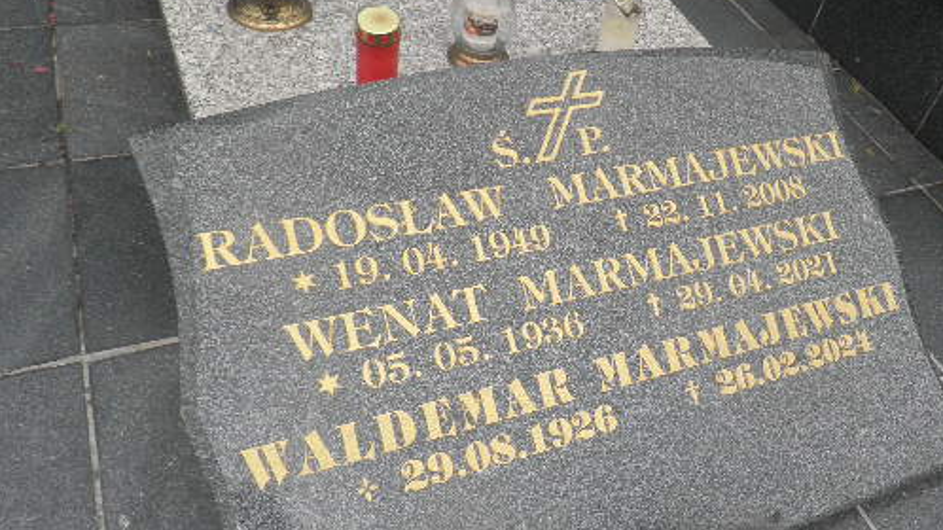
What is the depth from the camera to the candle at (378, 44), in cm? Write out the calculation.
Edges: (378, 5), (378, 81)
Actual span across the line of sight: about 10.8 cm
Span in pixels = 81 - 5 = 76 px
Focal length: about 840 px
Distance from the camera = focal length * actual span / span in pixels = 840 * 10.8 / 76 = 119.4 cm
